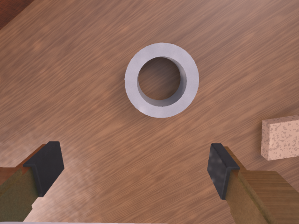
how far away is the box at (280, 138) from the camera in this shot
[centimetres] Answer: It's 31.9 centimetres away.
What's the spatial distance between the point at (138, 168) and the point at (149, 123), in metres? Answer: It's about 0.102 metres.
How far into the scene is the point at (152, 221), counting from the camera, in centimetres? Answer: 40.0 centimetres or so.
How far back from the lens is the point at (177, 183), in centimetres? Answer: It's about 37.1 centimetres away.
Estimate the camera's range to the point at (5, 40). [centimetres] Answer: Looks like 28.1 centimetres.
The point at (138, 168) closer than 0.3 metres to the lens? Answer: nope
